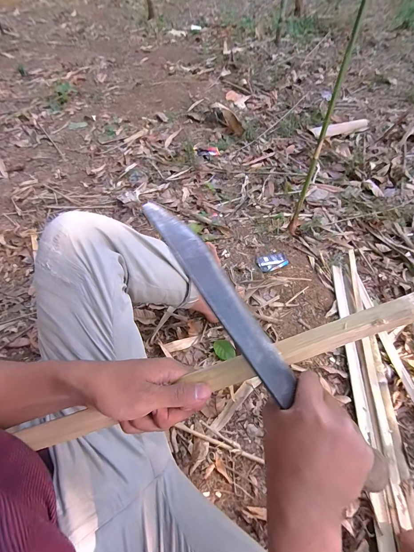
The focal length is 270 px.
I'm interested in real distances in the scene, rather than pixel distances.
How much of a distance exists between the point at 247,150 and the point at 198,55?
1.370 m

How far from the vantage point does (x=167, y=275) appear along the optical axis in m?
0.562

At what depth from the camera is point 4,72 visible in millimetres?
1868

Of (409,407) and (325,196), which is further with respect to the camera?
(325,196)

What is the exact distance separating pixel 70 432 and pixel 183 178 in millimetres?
1021

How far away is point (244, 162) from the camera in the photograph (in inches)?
49.29

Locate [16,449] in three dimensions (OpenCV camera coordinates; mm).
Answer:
(-197, 179, 280)

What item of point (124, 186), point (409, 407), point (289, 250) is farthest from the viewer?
point (124, 186)

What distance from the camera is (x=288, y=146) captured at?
4.366 feet

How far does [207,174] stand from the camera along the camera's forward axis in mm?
1175

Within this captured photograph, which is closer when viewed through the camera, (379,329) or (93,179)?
(379,329)

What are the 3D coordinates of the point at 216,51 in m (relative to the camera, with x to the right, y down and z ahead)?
(0.073, -1.705, 2.060)

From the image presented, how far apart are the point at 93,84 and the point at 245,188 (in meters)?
1.446

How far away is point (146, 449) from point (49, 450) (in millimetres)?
123

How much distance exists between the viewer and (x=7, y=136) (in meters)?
1.303

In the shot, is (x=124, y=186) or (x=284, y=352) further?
(x=124, y=186)

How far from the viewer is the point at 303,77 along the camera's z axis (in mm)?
1884

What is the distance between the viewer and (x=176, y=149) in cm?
128.6

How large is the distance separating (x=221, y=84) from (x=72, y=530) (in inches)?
81.78

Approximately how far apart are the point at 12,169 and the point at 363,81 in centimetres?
226.2

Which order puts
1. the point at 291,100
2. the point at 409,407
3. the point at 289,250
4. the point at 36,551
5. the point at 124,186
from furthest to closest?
the point at 291,100
the point at 124,186
the point at 289,250
the point at 409,407
the point at 36,551

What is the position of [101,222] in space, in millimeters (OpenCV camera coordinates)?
(-171, -87, 440)

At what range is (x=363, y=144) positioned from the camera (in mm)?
1371
